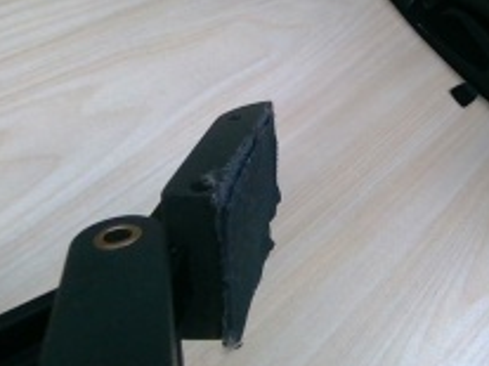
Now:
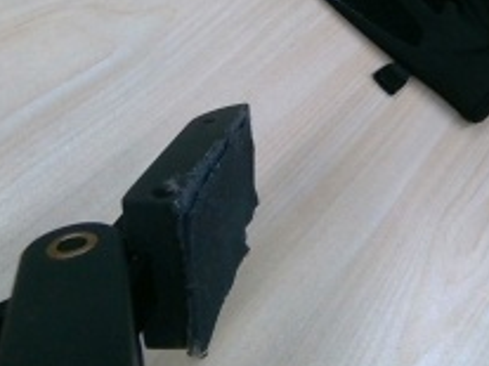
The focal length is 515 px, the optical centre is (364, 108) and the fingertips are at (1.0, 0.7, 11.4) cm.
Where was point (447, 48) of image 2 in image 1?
out of view
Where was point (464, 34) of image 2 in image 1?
out of view
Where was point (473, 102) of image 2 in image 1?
out of view
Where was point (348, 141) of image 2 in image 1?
[427, 140]
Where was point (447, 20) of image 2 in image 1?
out of view
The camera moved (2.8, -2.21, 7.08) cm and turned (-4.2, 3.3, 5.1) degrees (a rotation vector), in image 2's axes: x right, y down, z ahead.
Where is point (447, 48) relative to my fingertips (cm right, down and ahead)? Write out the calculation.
Same point in image 1: out of view, so can't triangulate
Depth ≈ 25.6 cm
Right of the camera = (x - centre x) * depth / focal length = (447 - 364) * 25.6 / 515 = 4.1 cm
Down from the camera = (y - centre y) * depth / focal length = (48 - 108) * 25.6 / 515 = -3.0 cm
Offset = (right, down, depth) - fingertips = (4.1, -3.0, 25.6) - (1.0, 0.7, 11.4) = (3.1, -3.7, 14.2) cm
Would closing now pinch that exact spot? no
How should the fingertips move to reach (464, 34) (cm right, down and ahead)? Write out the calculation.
Same point in image 1: out of view, so can't triangulate
Depth ≈ 26.4 cm
Right of the camera = (x - centre x) * depth / focal length = (464 - 364) * 26.4 / 515 = 5.1 cm
Down from the camera = (y - centre y) * depth / focal length = (34 - 108) * 26.4 / 515 = -3.8 cm
Offset = (right, down, depth) - fingertips = (5.1, -3.8, 26.4) - (1.0, 0.7, 11.4) = (4.1, -4.5, 15.0) cm
Would closing now pinch that exact spot? no
